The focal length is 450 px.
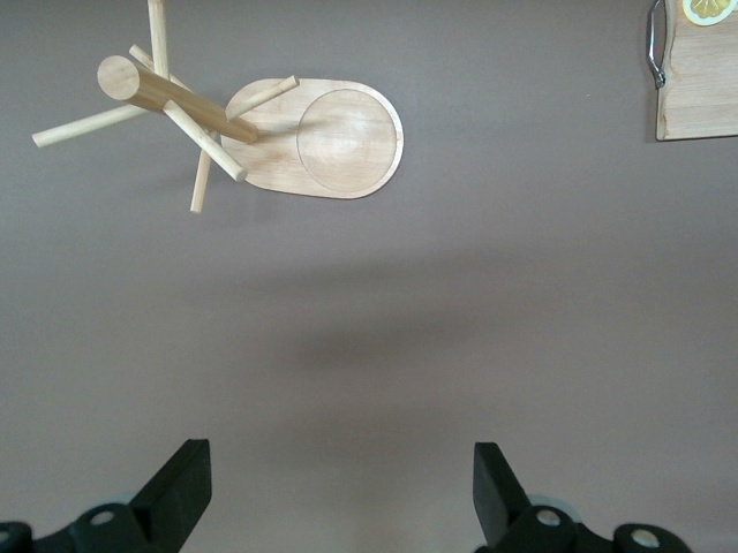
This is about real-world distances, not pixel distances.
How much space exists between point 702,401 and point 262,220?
25.69 inches

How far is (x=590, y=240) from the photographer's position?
0.572 meters

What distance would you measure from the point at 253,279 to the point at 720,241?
0.607 metres

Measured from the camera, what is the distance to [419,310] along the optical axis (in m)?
0.591

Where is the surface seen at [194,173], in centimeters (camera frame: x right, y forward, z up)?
(-22.2, 55.4, 13.4)

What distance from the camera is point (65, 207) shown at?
562mm

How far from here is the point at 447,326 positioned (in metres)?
0.596

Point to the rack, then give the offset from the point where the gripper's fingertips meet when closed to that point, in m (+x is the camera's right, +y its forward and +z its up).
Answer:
[322, 137], offset (-0.050, 0.374, 0.236)

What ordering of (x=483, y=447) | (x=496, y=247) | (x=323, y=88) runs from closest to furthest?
(x=483, y=447) < (x=323, y=88) < (x=496, y=247)

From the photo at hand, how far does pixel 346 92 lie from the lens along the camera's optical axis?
526 millimetres

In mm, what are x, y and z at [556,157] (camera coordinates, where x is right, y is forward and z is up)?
(227, 550, 154)

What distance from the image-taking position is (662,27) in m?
0.511

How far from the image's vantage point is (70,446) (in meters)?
0.631

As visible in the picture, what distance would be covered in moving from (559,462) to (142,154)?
2.296ft

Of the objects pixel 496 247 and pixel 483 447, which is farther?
pixel 496 247

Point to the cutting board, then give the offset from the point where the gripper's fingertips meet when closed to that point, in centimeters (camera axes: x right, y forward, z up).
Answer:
(698, 93), offset (39.2, 35.5, 28.2)

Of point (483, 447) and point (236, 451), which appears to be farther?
point (236, 451)

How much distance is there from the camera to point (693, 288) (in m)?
0.587

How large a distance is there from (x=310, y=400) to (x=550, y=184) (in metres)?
0.424
